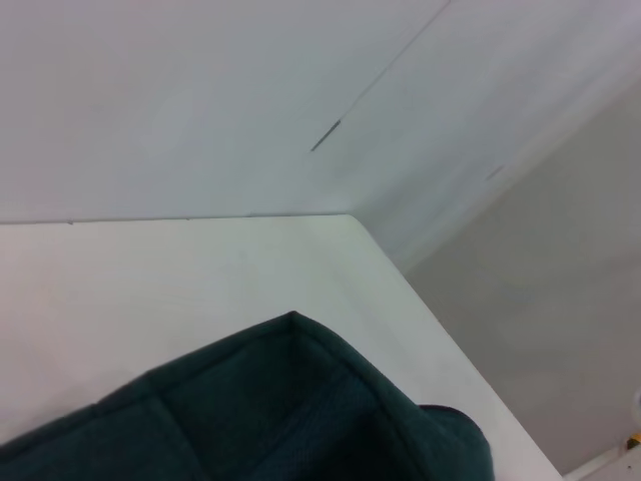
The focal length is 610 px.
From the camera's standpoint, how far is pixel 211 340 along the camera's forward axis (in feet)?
1.62

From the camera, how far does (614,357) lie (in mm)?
1396

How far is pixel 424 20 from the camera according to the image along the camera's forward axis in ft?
1.71

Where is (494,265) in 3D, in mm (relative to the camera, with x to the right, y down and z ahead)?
(441, 54, 1502)

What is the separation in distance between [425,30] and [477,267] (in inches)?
41.76

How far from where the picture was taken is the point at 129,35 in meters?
0.34

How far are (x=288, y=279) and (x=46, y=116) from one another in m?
0.33

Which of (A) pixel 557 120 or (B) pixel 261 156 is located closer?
(B) pixel 261 156

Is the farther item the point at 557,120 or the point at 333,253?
the point at 557,120

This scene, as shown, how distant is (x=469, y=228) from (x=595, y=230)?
282mm

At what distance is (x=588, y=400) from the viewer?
1.43 meters

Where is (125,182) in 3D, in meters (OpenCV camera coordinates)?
(-0.142, -0.045, 0.460)

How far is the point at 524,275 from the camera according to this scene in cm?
147.3

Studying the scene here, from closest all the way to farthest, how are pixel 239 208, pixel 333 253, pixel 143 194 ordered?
pixel 143 194
pixel 239 208
pixel 333 253

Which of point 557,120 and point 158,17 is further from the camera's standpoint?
point 557,120

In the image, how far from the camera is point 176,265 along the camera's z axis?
0.52 metres

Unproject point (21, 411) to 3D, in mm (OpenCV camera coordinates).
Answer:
(-162, 93, 341)

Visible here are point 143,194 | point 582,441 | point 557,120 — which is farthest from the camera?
point 582,441

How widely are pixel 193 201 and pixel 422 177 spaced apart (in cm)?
47.4

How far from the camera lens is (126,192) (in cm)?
47.4

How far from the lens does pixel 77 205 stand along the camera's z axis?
44.9 cm

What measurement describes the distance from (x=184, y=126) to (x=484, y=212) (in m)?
1.18

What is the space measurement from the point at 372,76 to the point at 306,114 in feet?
0.23
